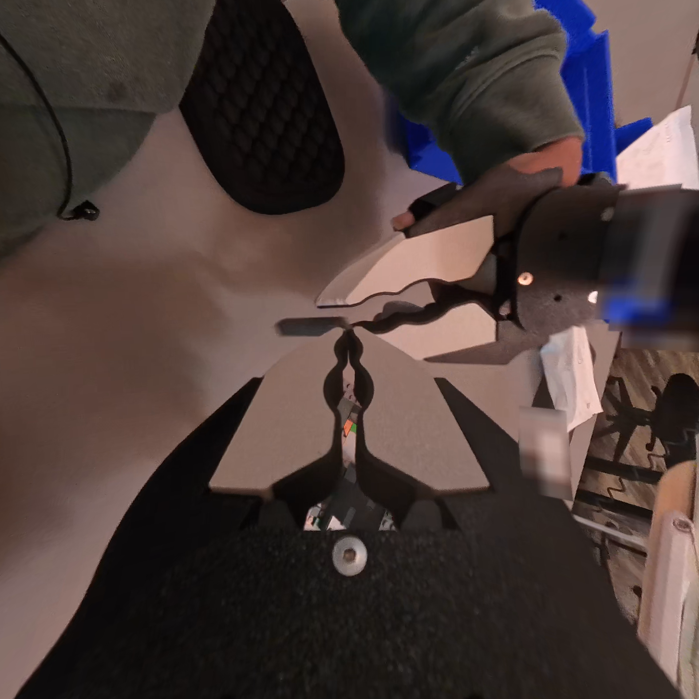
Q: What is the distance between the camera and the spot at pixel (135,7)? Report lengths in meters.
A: 0.138 m
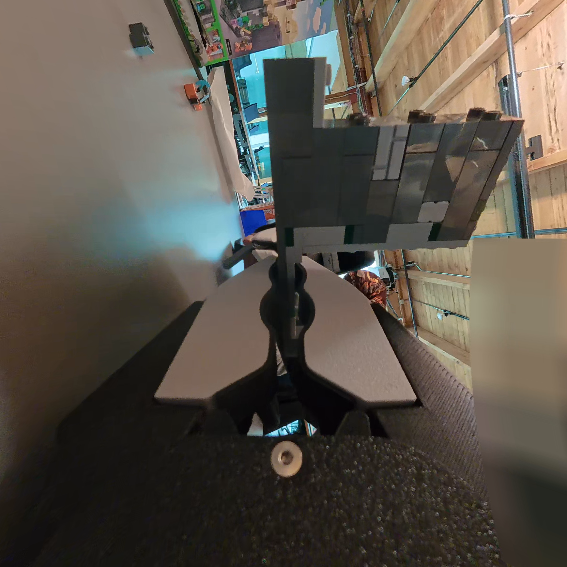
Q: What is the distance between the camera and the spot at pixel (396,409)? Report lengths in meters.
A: 0.062 m
